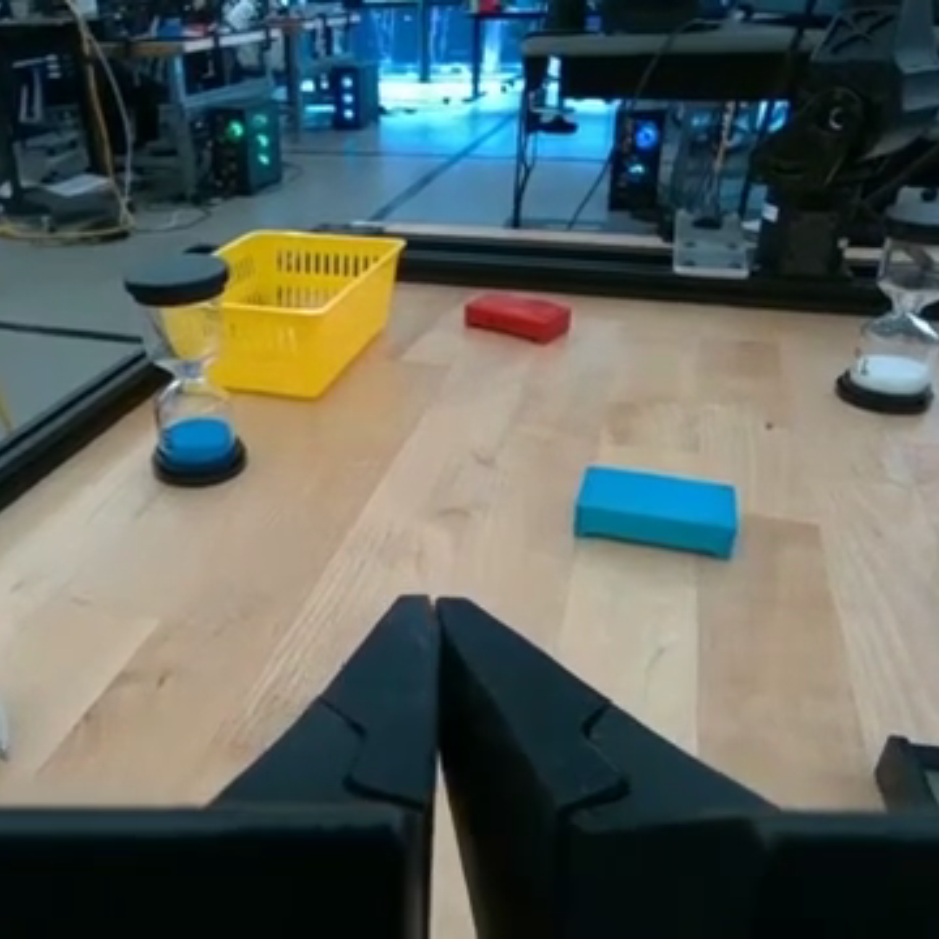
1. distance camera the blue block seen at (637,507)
Roughly 342 millimetres from the viewpoint.
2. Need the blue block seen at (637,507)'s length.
I'd say 62 millimetres.
